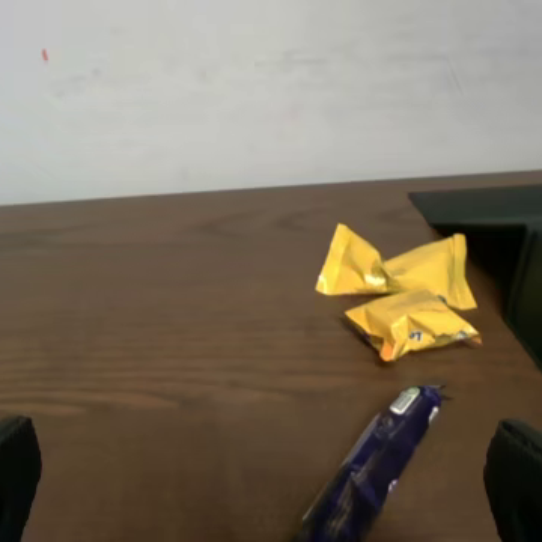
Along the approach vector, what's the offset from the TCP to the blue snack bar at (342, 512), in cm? Around 8.5 centimetres.
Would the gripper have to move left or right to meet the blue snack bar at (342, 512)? Right.
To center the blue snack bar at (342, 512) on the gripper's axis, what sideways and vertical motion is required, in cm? 4.0 centimetres right / 13.0 centimetres down.
